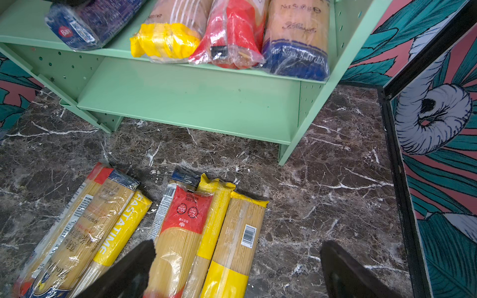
<question>Explaining to a person looking back at the camera: is the red pack @ (229,48) on their left or right relative to the blue pack @ (85,25)?
Options: left | right</question>
<answer>left</answer>
<question>Taking horizontal pixel position as a number rising toward the right, does the red pack @ (229,48) score lower than the blue pack @ (85,25)?
Options: yes | no</question>
<answer>no</answer>
